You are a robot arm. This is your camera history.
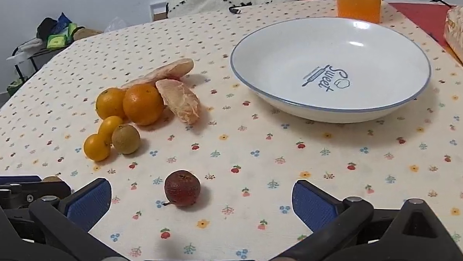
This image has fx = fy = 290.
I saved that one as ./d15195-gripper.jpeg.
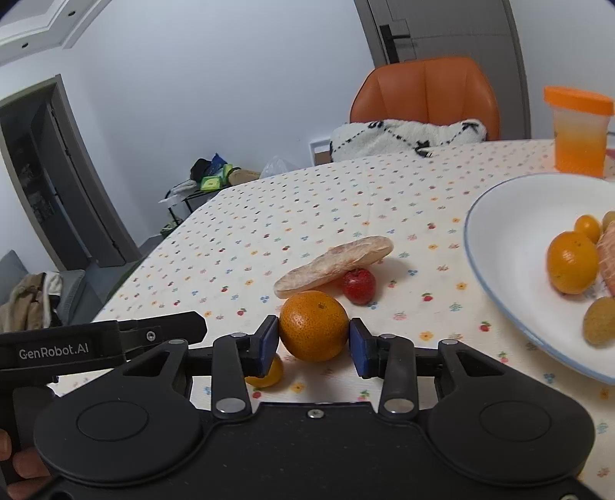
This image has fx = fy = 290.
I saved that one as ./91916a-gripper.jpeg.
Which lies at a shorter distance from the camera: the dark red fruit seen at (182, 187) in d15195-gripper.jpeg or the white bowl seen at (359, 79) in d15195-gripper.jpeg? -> the dark red fruit
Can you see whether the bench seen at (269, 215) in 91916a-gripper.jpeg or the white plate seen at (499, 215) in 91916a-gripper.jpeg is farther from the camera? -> the bench
